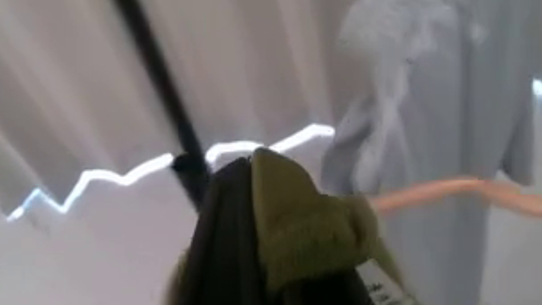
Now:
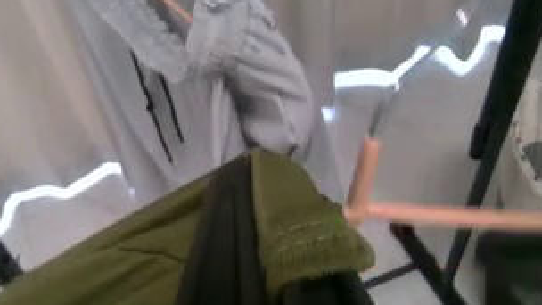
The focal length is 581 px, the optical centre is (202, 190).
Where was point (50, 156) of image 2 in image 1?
[260, 110]
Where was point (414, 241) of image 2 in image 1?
out of view
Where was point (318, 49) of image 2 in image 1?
out of view
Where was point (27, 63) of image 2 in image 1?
[256, 10]
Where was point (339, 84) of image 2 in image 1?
out of view
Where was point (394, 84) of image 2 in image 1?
out of view
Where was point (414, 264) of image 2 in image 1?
out of view
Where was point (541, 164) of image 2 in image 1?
out of view
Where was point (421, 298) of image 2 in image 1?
out of view
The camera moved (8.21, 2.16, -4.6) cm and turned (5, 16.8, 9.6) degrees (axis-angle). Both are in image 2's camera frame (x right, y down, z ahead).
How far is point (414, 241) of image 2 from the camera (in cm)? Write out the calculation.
In image 1: out of view, so can't triangulate
Depth by eye ≈ 132.9 cm
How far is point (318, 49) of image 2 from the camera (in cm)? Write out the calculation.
In image 1: out of view, so can't triangulate
Depth by eye ≈ 143.9 cm
